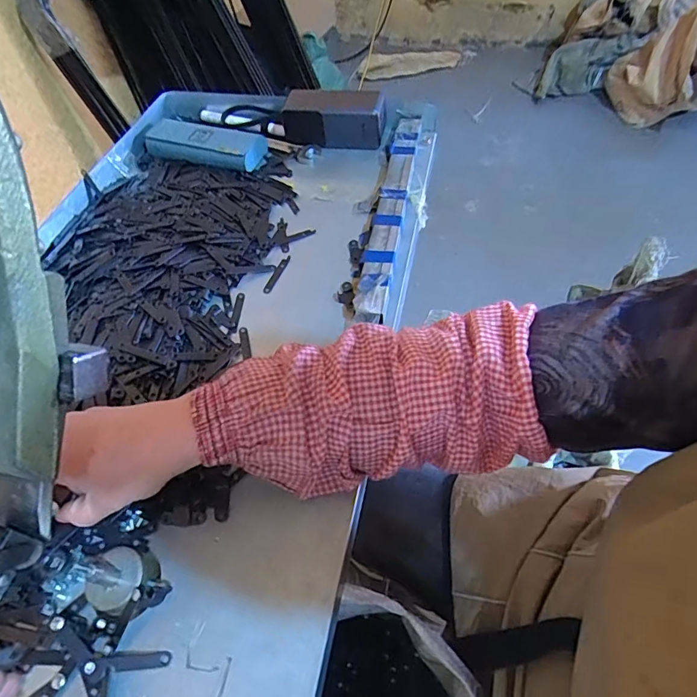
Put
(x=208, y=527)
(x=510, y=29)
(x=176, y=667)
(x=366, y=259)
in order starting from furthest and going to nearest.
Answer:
(x=510, y=29), (x=366, y=259), (x=208, y=527), (x=176, y=667)

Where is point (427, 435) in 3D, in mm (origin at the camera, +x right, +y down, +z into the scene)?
(58, 63, 338)

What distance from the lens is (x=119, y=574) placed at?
322 millimetres

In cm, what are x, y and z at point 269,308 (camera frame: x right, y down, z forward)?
(-8.0, -4.1, 46.7)

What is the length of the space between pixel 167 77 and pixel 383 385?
1.544 metres

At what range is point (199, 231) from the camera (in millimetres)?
523

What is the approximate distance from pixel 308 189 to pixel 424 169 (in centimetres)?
15.0

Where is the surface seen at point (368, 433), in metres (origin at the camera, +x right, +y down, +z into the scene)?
(0.014, 0.060, 0.327)

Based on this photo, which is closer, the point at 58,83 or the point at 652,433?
the point at 652,433

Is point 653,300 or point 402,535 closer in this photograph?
point 653,300

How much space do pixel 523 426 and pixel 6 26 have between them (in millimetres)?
1521

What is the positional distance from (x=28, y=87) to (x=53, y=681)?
1465 mm

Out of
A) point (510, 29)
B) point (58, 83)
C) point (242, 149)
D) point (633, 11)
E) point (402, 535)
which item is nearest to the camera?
point (402, 535)

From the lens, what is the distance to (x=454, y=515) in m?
0.524

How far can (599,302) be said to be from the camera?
1.006 feet

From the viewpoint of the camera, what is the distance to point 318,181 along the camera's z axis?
58.0 cm

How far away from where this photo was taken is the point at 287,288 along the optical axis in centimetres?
47.8

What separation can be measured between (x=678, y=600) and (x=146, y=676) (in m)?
0.312

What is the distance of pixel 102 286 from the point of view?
0.480 metres

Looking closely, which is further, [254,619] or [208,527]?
[208,527]

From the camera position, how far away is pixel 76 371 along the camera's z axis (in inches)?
7.70

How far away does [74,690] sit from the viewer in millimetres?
298

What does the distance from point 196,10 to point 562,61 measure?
1.580 meters
